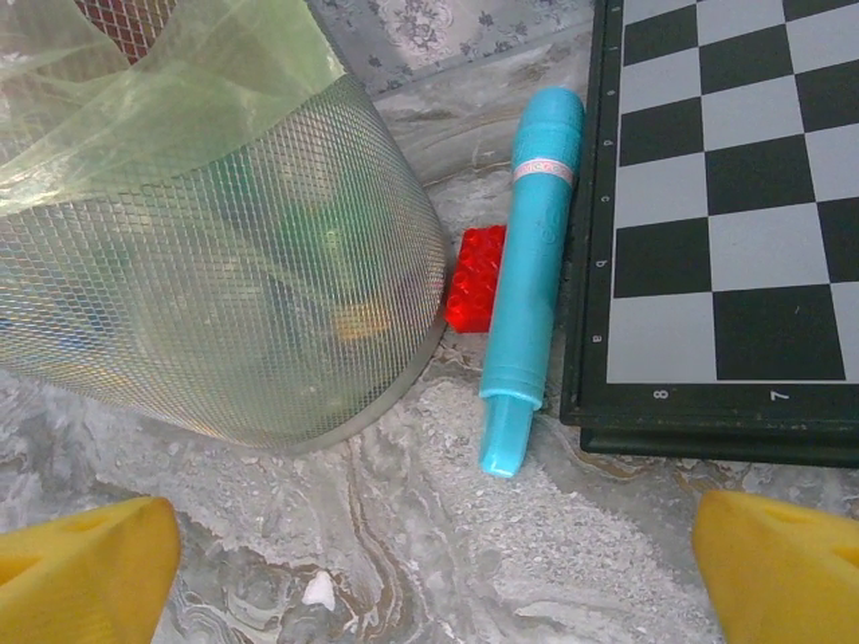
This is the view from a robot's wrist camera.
how far ahead along the gripper direction is the teal tube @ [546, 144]
Answer in millimeters. Tell me briefly.
Estimated 249 millimetres.
Give the lateral move that would center the gripper on the teal tube. Answer in millimeters. Tell me briefly.
67 millimetres right, more or less.
Robot hand: nearer to the checkerboard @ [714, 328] or to the red block? Tell me briefly.
The answer is the checkerboard.
Quick one: in the hand's frame, is the teal tube up or down from the tool line, and how far in millimeters? Tell me briefly.
Nudge it 36 millimetres up.
